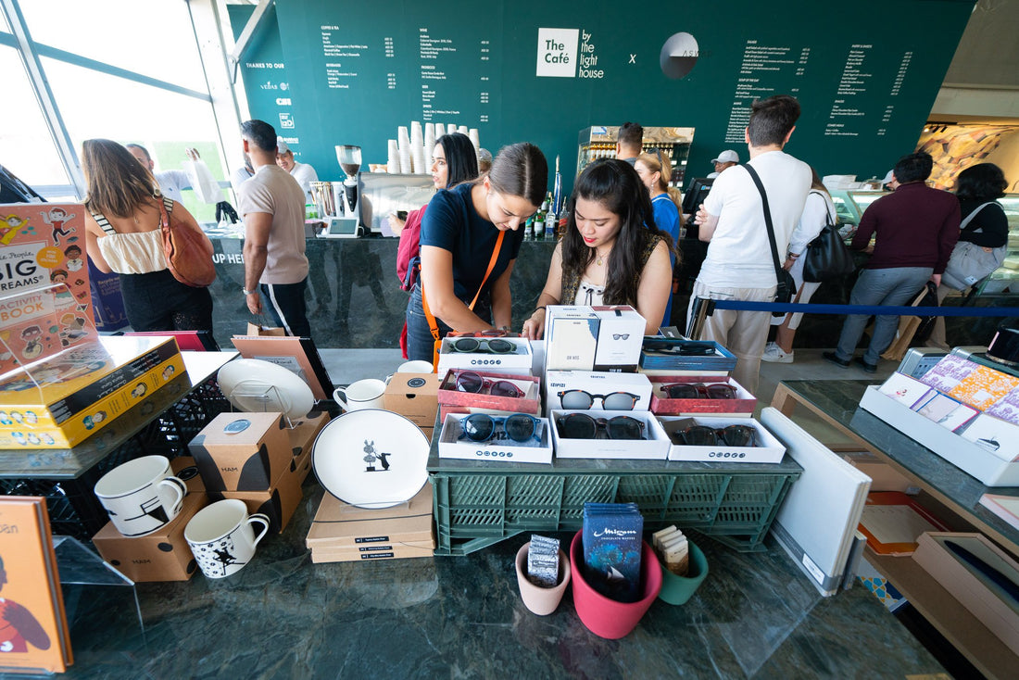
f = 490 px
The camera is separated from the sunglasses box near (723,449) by 76.9 centimetres.
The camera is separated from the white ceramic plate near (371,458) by 83.5 centimetres.
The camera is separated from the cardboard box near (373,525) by 78.6 centimetres.
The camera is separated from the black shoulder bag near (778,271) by 180.6 centimetres.
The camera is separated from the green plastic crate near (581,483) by 78.1 centimetres.
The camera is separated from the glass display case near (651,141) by 369.0 centimetres.
